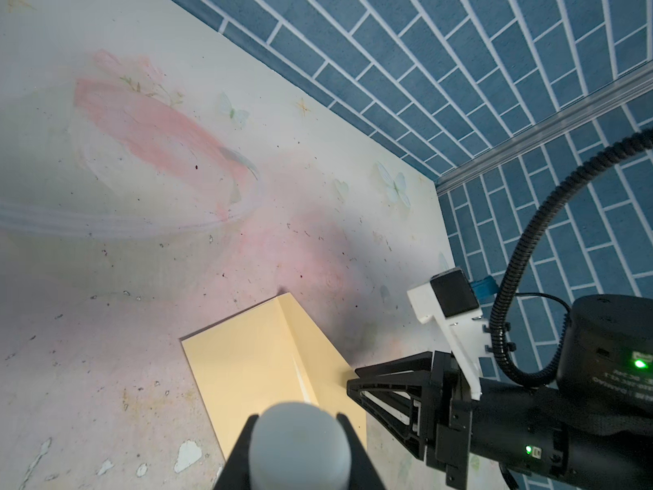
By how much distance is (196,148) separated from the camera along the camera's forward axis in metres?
0.291

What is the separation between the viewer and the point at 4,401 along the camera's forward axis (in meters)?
0.135

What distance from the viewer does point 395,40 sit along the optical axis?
1.510 ft

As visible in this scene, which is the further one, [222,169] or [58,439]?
[222,169]

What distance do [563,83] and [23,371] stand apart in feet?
2.749

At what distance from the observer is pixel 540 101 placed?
61.9cm

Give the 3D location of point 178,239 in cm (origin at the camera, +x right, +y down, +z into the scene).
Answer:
(-13.9, -0.4, 24.4)

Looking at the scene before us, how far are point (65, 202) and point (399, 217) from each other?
1.686ft

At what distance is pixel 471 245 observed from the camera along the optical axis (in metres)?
0.748

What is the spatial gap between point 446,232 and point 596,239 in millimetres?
257

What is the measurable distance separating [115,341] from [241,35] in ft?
1.384

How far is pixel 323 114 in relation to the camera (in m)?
0.494

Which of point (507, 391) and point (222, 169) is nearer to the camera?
point (507, 391)

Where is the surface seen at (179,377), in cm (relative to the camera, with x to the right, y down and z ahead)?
(-12.1, 10.1, 20.5)

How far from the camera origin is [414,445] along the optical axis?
22.8cm

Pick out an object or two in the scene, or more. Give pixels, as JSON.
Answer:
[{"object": "white cylinder", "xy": [300, 444]}]

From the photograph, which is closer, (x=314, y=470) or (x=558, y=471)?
(x=314, y=470)

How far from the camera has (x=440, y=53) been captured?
491mm
